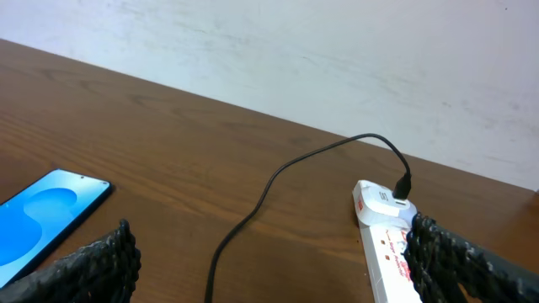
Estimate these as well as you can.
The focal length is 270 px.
To center the gripper on the white adapter at <384, 213>, go left or right? -> right
gripper pushed 9 cm where it points... still short of the phone at <49, 209>? Answer yes or no. -> Yes
How should I move, left or right, to get my gripper in line with the phone at <49, 209>? -> left
For this image, determine the depth of the white adapter at <384, 213>. Report lengths in centimetres. Leave out the unit. -> 32.3
